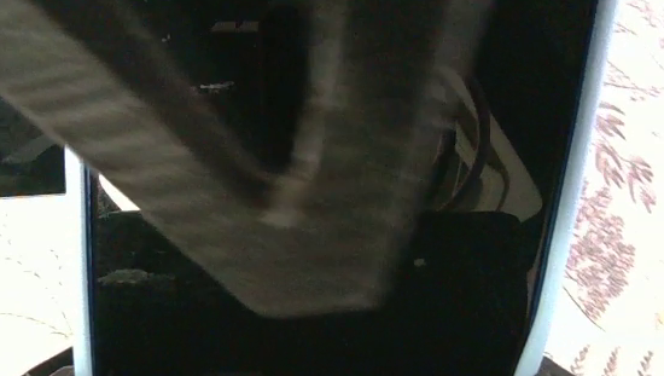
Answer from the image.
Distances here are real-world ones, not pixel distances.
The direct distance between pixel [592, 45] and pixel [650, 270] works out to 10 inches.
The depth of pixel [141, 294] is 3 inches.
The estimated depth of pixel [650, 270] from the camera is 11 inches.
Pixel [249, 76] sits 3 inches from the camera.
